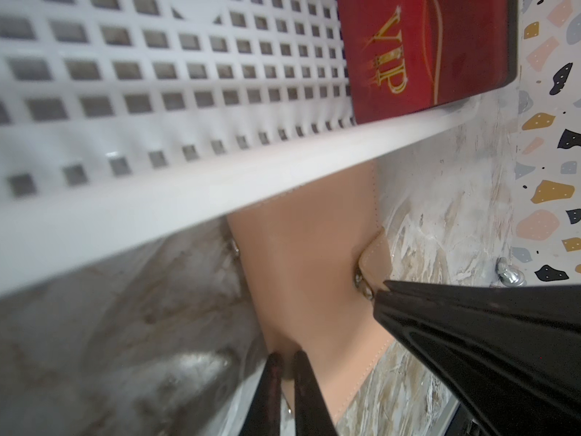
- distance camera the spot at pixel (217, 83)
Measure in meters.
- Around 0.080m.
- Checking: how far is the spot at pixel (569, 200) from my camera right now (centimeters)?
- Around 44.7cm.
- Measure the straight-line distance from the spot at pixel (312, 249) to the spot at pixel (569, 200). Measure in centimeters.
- Around 60.7cm.
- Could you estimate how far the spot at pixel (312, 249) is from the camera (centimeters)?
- Around 9.3cm.
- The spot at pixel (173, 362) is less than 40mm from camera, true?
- No.
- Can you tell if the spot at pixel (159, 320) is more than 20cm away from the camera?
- No.
